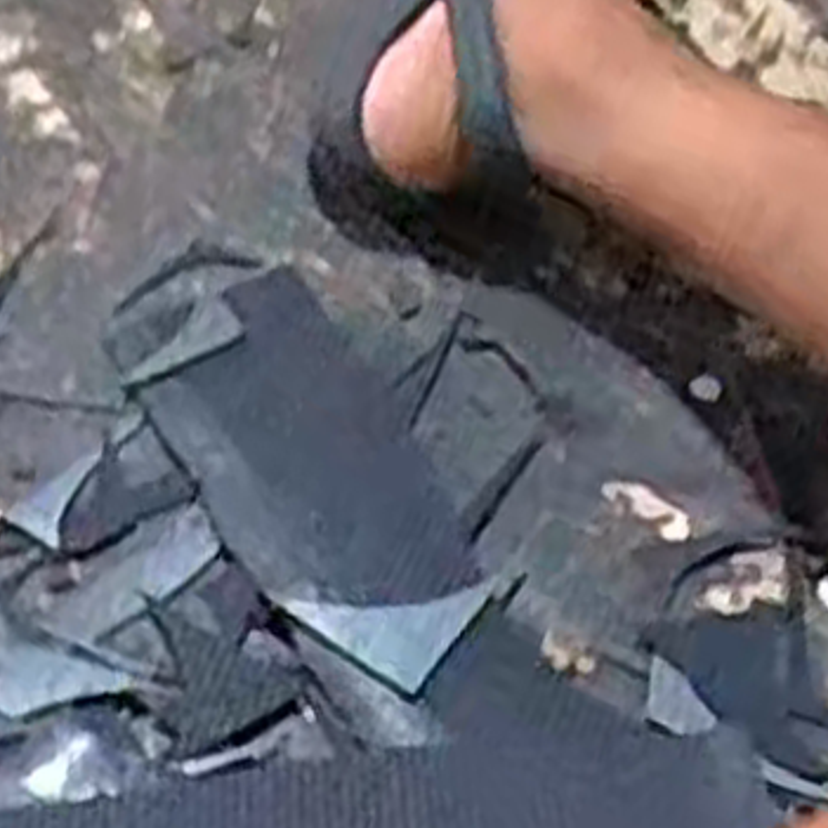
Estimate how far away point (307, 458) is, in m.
0.696
